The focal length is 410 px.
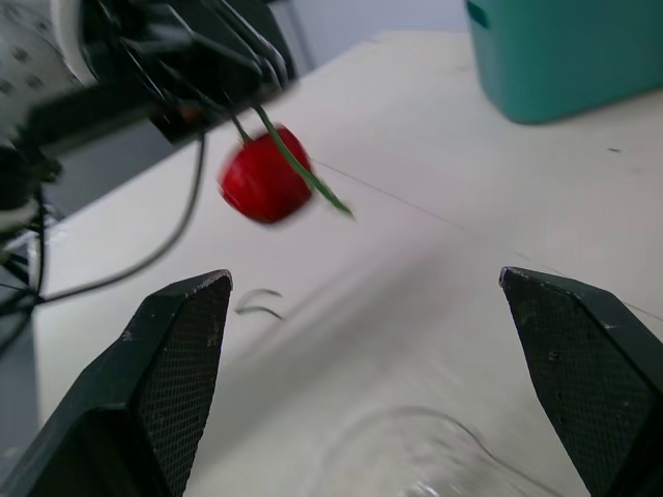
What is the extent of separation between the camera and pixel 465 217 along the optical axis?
0.376 metres

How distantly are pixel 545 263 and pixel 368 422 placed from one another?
0.178 meters

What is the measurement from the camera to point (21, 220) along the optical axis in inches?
10.05

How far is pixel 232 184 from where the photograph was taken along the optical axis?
122 mm

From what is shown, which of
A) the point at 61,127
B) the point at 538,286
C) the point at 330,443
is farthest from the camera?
the point at 330,443

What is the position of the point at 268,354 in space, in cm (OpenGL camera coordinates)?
(-5.3, -8.6, -33.2)

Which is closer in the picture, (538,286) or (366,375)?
(538,286)

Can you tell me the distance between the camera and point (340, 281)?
0.367m

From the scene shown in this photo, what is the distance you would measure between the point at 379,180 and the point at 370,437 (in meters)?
0.289

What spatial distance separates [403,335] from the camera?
30.4 cm

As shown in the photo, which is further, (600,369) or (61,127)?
(61,127)

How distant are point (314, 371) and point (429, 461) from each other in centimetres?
10.5

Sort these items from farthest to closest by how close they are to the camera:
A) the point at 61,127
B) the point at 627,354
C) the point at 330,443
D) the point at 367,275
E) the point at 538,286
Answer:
the point at 367,275
the point at 330,443
the point at 61,127
the point at 538,286
the point at 627,354

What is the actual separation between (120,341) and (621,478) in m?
0.081

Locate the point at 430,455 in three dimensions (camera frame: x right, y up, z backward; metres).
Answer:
(0.057, -0.122, -0.238)

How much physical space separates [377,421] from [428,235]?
177 millimetres

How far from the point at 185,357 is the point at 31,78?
191 mm

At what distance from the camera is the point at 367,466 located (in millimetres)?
246

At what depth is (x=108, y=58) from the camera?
13.1cm

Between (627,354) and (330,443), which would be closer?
(627,354)

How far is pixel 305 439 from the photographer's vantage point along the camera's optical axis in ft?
0.888

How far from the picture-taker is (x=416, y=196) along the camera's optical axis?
0.424 m

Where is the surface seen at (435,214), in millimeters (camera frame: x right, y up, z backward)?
(98, 33, -393)
